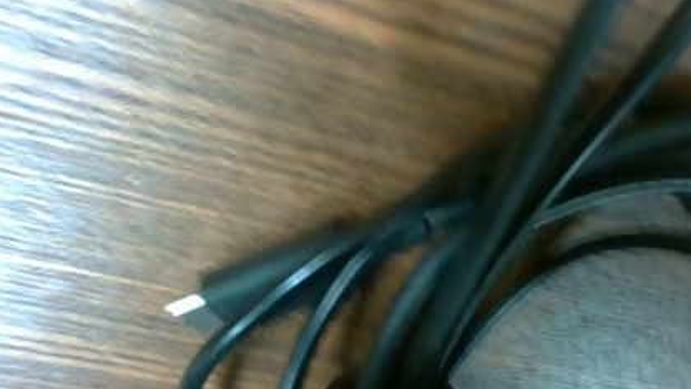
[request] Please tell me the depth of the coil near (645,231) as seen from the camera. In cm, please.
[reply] Its depth is about 9.0 cm.
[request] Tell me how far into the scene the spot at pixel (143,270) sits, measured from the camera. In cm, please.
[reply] 8.9 cm or so.
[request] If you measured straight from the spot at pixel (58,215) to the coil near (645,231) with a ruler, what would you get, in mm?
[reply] 96 mm
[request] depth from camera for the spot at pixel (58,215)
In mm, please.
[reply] About 85 mm from the camera.
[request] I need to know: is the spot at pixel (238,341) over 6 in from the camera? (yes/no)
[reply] No
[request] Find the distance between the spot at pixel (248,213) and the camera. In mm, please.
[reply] Looks like 86 mm.
